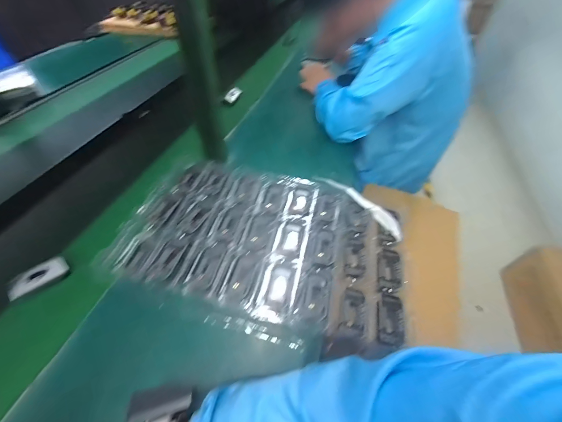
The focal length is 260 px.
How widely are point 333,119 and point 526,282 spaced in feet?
3.453

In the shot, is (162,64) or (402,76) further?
(162,64)

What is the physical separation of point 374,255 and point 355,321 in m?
0.129

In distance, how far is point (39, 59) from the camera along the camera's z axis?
1.141 metres

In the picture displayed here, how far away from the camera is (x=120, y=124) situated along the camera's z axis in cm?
74.9

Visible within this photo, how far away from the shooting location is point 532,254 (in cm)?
104.3

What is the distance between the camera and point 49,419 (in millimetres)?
286

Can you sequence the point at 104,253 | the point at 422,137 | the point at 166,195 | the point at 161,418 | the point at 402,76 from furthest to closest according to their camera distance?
the point at 422,137 → the point at 402,76 → the point at 166,195 → the point at 104,253 → the point at 161,418

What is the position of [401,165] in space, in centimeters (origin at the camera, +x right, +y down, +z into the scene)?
(41.7, -15.5, 89.0)

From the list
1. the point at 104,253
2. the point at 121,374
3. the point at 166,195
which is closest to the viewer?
the point at 121,374

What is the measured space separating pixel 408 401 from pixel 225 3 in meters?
1.927

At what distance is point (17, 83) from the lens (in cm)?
107.7

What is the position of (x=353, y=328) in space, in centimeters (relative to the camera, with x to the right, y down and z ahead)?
(10.9, 17.6, 38.7)

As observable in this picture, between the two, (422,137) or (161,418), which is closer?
(161,418)

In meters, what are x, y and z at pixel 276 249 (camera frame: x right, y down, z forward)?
(-0.007, 0.069, 0.461)

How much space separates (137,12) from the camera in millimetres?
1285

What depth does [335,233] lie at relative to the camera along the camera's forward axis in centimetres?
48.9

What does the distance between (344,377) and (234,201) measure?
0.347 m

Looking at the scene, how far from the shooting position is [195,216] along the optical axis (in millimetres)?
486

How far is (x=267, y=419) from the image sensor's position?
10.91 inches

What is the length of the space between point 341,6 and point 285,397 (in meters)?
0.962

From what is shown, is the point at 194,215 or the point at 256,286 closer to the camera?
the point at 256,286

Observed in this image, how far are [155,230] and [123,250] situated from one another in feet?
0.197
